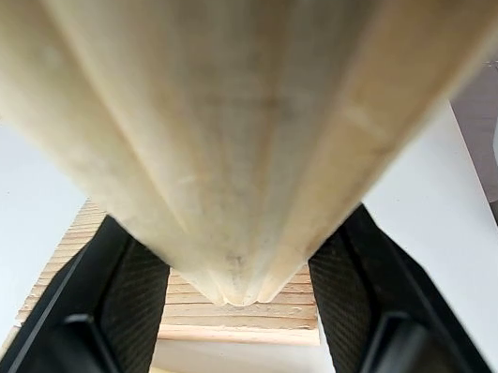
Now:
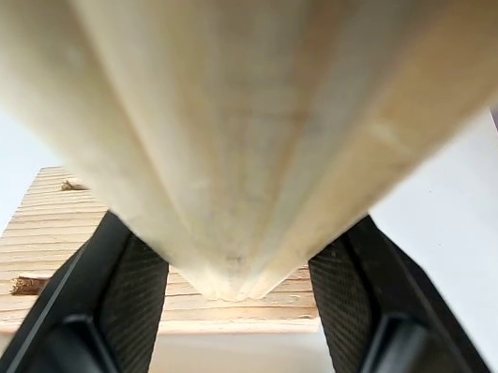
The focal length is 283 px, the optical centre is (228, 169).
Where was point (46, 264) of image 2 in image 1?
hidden
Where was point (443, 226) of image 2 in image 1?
[410, 235]
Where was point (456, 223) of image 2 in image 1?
[423, 231]
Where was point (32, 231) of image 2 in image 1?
hidden
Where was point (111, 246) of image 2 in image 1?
on the gripper
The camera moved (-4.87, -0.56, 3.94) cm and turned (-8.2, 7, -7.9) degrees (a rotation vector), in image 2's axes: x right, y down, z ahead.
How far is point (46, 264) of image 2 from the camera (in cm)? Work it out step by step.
Match in image 1: hidden, so can't triangulate
Depth by eye: about 16.7 cm
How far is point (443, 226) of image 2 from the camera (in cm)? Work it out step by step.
Match in image 1: (410, 235)
Lens distortion: small
With the camera's turn undone = (410, 235) rotated by (8.2, -7, 7.9) degrees = (354, 210)
Shift in x = 354 - 443 = -89 px
Pixels from centre = 354 - 228 = 126 px
Depth = (focal length * move right - pixels from centre * move ahead) / shift = (283 * (-4.87) - 126 * 3.94) / (-89) = (-1378.21 - 496.44) / (-89) = -1874.65 / (-89) = 21.1 cm
